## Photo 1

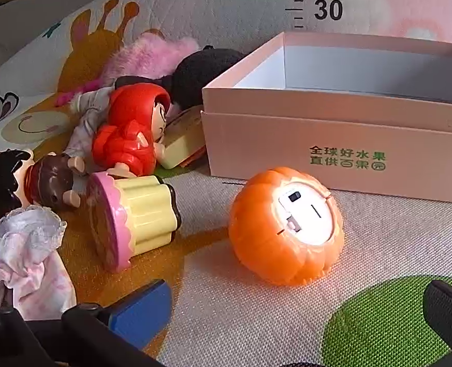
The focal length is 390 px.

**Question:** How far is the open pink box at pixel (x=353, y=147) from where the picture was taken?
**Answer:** 226 mm

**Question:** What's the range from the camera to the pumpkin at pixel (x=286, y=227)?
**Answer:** 166 mm

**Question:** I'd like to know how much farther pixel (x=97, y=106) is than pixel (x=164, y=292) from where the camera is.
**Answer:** 202 mm

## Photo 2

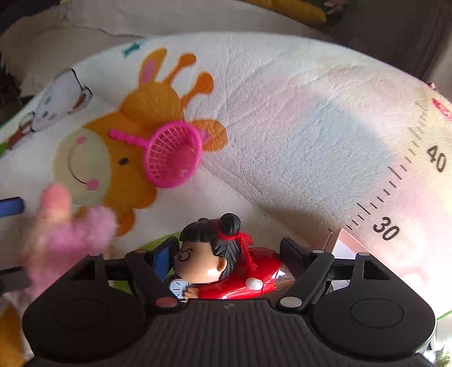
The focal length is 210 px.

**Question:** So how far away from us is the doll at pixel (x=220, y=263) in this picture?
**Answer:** 100 mm

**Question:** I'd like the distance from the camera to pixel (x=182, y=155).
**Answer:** 262 mm

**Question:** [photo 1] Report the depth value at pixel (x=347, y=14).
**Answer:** 373 mm

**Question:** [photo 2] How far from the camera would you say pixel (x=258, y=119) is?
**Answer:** 214 mm

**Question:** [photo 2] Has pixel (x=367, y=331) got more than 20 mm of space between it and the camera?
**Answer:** Yep

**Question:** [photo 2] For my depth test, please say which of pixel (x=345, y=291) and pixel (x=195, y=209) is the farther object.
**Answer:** Pixel (x=195, y=209)

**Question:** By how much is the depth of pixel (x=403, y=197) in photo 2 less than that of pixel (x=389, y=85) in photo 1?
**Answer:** 207 mm

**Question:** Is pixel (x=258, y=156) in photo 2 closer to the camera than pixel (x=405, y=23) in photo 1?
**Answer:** Yep

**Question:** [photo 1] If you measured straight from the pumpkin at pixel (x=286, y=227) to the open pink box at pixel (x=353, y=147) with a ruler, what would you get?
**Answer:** 89 mm

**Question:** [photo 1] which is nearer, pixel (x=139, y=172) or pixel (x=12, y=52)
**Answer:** Pixel (x=139, y=172)

